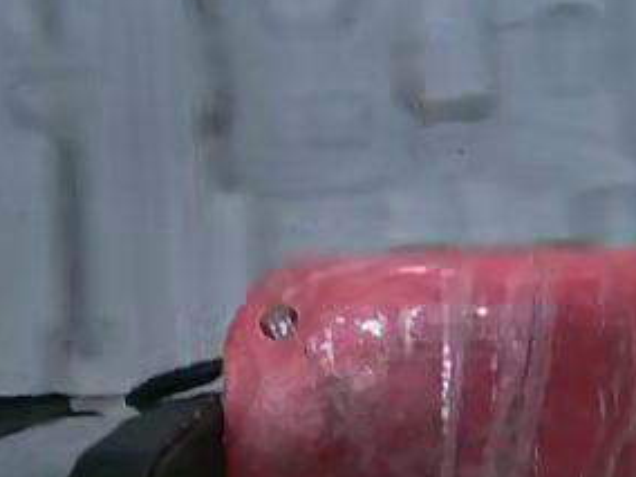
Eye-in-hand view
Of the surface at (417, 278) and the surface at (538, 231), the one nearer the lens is the surface at (417, 278).
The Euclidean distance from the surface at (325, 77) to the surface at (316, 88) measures 0.4 cm.
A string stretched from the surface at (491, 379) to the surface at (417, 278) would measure 1.3 cm.
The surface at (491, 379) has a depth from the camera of 9.0 cm.
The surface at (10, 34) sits 23.1 cm from the camera.
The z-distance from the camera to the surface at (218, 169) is 21.8 cm.
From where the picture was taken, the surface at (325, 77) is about 22.4 cm away.
